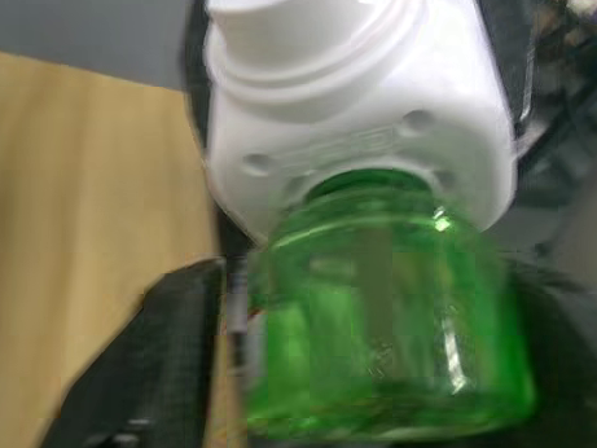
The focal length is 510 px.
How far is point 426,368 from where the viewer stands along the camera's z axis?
63 millimetres

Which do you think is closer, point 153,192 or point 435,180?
point 435,180

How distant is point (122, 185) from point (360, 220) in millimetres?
378

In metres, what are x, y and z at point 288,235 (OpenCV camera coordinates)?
(-0.002, 0.002, 0.074)

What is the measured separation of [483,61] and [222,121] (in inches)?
1.68

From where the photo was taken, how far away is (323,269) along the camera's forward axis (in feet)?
0.245

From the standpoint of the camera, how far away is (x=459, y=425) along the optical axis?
0.067 m

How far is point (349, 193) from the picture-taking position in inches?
3.09

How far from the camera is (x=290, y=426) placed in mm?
73

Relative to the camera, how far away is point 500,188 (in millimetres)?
84

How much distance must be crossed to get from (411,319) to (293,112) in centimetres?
3.4

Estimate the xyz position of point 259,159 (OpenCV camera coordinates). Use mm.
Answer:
(-6, -11, 84)

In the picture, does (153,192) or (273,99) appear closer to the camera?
(273,99)

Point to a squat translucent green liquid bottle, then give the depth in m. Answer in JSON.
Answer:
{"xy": [395, 316], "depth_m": 0.068}

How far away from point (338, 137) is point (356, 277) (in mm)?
22

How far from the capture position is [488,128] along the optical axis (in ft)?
0.242

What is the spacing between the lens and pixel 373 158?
0.267ft

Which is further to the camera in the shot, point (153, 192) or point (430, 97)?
point (153, 192)
